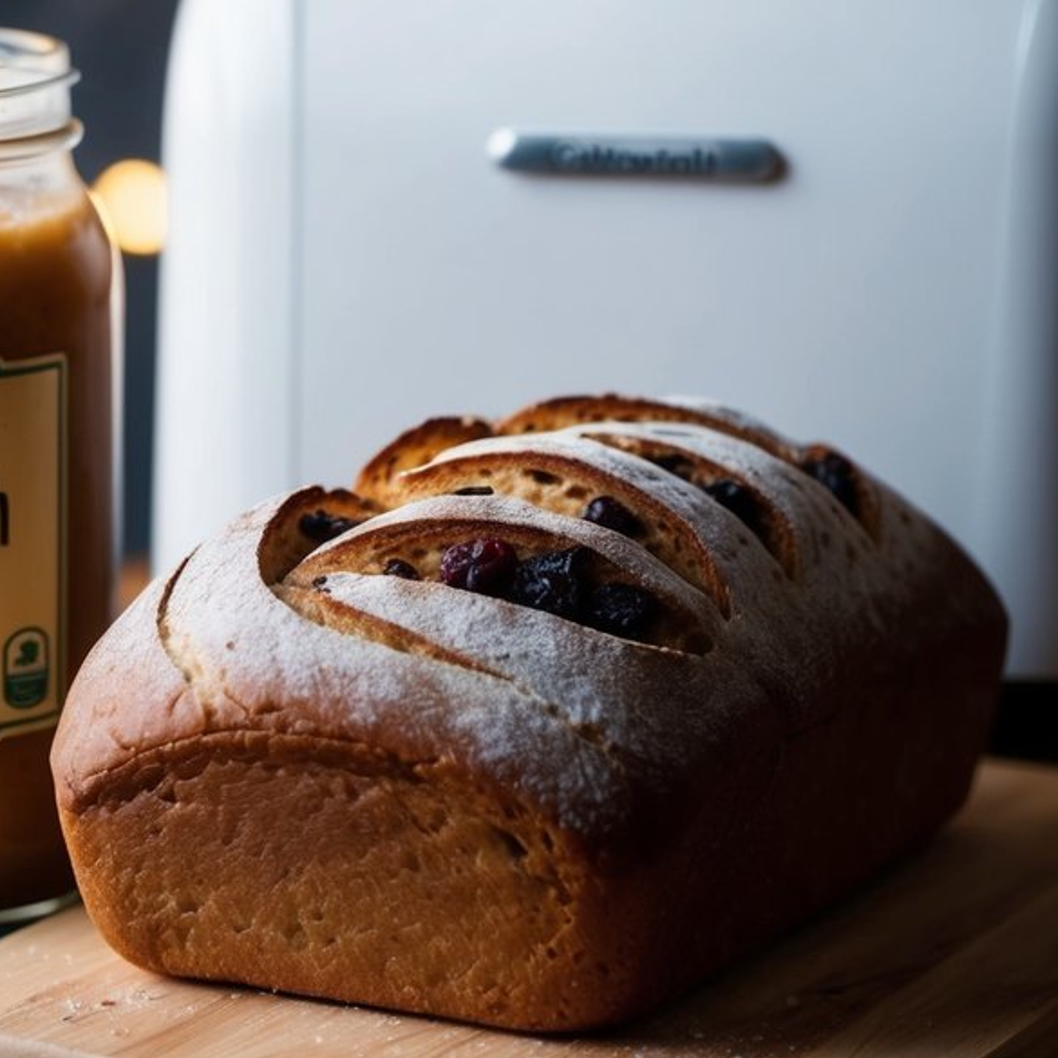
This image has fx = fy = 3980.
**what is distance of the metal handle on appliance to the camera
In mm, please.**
~843 millimeters.

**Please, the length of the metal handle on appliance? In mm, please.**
~63 millimeters.

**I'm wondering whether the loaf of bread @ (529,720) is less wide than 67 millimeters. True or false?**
False.

